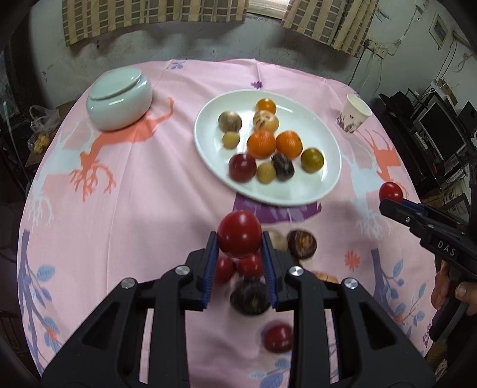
quick check: the pink cloth or the white plate closer to cam? Format: JSON
=> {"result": "pink cloth"}
What's the actual width across the red tomato @ column 239, row 232? In centimeters, please. Format: JSON
=> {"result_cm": 2.8}
